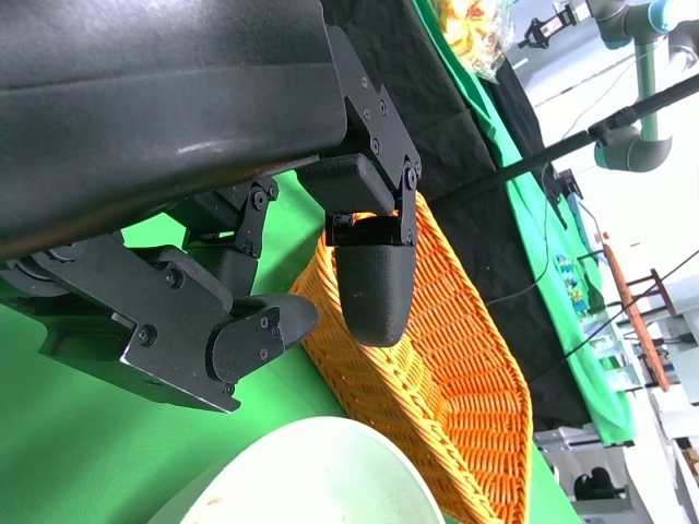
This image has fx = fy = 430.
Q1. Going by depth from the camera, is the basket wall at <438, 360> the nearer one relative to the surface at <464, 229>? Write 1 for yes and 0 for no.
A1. 1

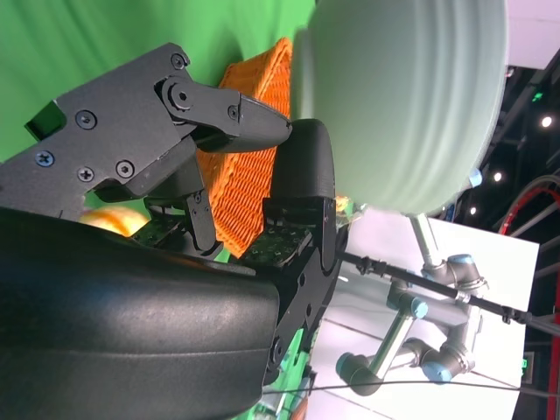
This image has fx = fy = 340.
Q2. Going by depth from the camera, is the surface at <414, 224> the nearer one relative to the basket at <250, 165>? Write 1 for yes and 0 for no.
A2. 0

